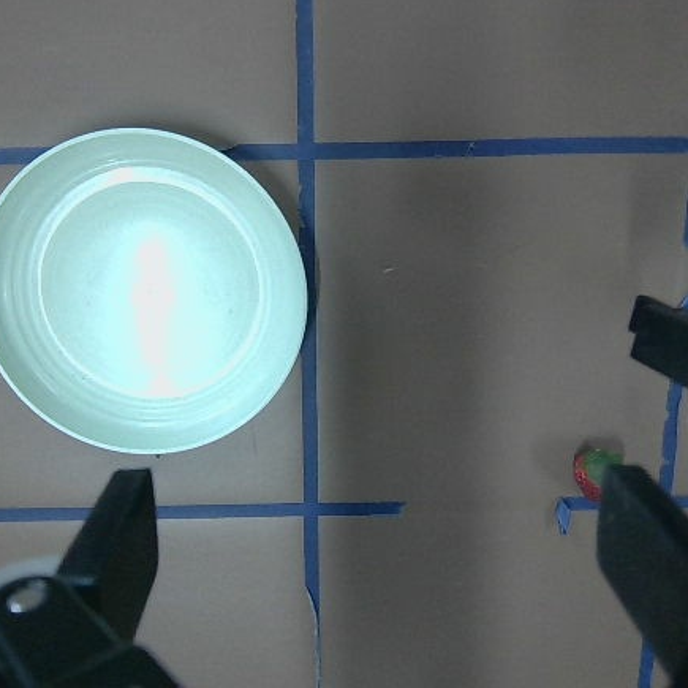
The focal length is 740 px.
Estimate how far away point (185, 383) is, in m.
0.470
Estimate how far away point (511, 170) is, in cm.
44.9
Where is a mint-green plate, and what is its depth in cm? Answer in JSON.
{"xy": [139, 277], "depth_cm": 45.6}
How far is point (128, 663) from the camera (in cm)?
7.8
